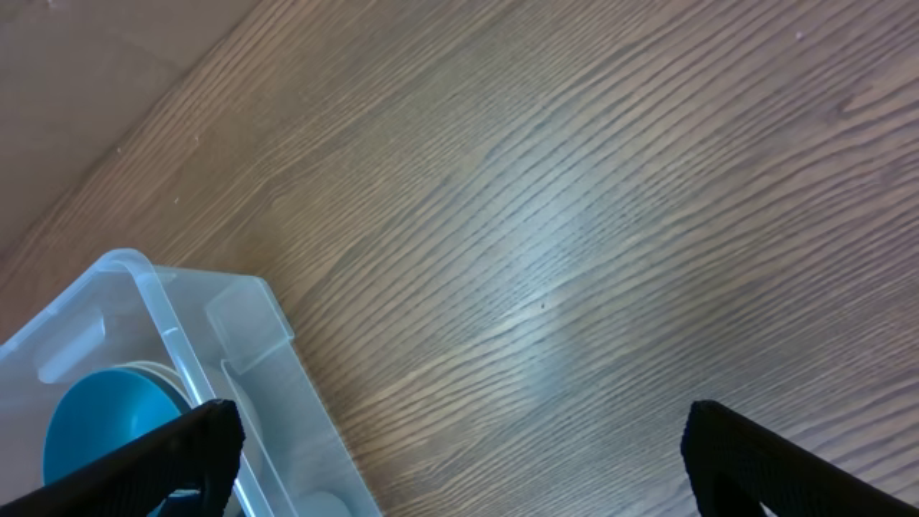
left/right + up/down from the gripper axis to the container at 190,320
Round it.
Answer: It's 7in to the left and 4in down in the gripper's frame.
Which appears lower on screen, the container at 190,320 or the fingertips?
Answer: The fingertips are lower in the picture.
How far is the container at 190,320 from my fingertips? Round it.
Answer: The fingertips are 12in from the container at 190,320.
